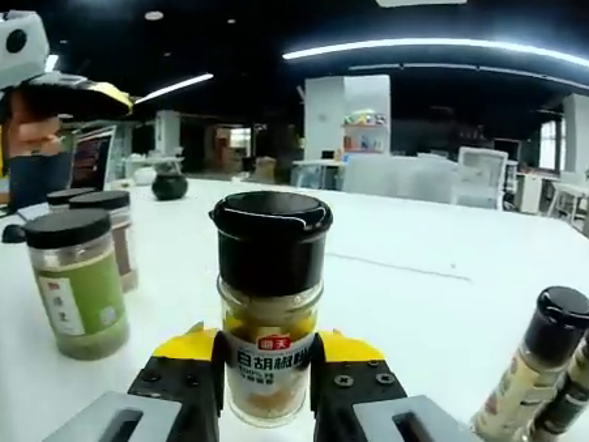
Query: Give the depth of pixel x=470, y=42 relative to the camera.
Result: 2.49 meters
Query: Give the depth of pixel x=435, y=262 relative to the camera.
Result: 0.41 meters
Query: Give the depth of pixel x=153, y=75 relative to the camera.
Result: 4.16 meters
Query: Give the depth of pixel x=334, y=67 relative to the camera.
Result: 4.66 meters
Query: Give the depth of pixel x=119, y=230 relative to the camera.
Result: 0.28 meters
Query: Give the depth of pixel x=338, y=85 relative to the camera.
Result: 4.75 meters
